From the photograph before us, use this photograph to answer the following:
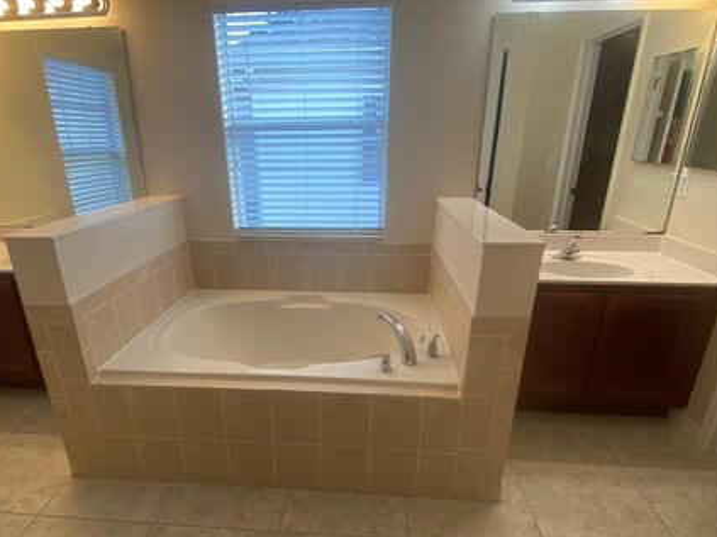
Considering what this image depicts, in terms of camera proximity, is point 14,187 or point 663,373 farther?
point 14,187

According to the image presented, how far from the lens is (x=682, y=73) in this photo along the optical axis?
89.8 inches

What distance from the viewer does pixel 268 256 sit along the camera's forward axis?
2.55 meters

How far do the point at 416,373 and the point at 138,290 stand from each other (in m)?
1.32

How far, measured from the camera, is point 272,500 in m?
1.65

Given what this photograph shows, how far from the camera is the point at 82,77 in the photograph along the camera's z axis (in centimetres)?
236

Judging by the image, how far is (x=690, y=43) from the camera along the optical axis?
2255 mm

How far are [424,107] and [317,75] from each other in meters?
0.56

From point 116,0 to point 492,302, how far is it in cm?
229

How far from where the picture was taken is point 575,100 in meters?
2.32

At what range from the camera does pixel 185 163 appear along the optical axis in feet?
8.00

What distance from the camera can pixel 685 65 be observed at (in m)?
2.27

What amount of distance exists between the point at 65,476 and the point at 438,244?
2024mm

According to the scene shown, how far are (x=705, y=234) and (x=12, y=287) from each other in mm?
3311

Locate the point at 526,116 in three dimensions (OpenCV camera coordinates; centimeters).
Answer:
(81, -73, 231)

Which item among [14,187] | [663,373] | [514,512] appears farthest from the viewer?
[14,187]

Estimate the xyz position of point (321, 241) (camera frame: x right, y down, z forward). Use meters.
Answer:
(-0.22, -0.14, 2.52)

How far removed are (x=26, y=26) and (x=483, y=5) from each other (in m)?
2.30

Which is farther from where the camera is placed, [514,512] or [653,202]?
[653,202]

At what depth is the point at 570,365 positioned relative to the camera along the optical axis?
2130 mm

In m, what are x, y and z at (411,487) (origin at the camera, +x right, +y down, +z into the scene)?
(0.20, 0.86, 1.68)

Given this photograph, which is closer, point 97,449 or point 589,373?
point 97,449

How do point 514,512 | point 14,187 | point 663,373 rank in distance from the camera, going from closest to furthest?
point 514,512
point 663,373
point 14,187
